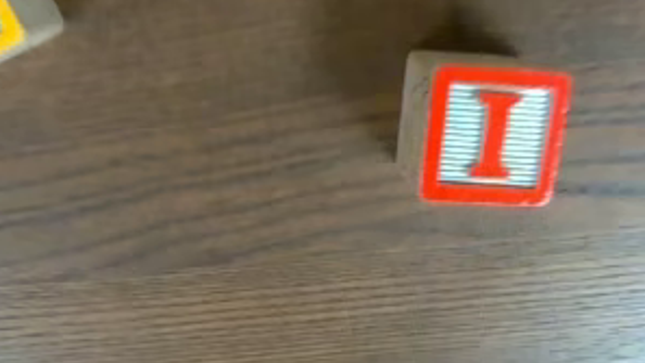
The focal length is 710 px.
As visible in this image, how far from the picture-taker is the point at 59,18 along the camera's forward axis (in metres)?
0.167

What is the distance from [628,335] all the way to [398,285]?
7.2 centimetres

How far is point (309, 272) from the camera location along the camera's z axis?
191mm

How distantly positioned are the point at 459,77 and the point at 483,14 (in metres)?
0.036

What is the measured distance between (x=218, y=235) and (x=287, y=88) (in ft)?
0.140

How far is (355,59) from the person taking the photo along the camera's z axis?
0.177 m

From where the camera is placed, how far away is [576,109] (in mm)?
183

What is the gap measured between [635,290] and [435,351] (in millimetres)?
60

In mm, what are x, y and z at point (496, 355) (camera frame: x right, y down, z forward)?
(51, 51, 201)

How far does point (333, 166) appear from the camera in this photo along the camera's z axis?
7.23 inches

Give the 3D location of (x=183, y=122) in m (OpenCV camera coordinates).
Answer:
(-0.034, -0.014, 0.178)

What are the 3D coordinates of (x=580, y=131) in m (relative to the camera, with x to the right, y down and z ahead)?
(0.068, -0.013, 0.185)

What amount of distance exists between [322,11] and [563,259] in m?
0.094

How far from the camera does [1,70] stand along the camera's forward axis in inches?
6.80

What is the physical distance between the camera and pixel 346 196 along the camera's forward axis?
18.6 centimetres

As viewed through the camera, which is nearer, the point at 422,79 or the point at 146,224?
the point at 422,79

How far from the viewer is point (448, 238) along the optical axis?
0.625 ft

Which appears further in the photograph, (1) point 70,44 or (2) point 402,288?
(2) point 402,288

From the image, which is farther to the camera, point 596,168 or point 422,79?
point 596,168

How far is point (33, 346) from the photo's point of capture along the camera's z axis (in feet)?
0.628
